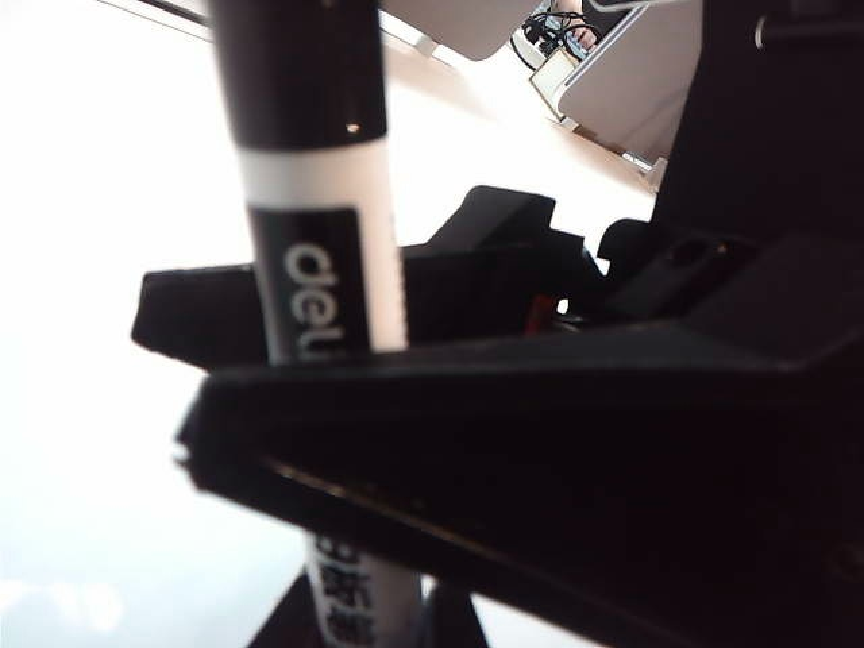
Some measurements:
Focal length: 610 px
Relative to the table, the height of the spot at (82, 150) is 0.0 cm.
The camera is 18.4 cm above the table.
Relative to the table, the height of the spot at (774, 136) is 18.7 cm.
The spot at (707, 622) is 15.2 cm above the table.
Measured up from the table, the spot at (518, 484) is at 15.0 cm.
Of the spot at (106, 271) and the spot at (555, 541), the spot at (555, 541) is higher.
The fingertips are 10.9 cm off the table.
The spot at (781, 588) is 15.8 cm above the table.
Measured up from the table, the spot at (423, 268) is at 13.2 cm.
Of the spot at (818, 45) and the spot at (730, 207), the spot at (730, 207) is lower.
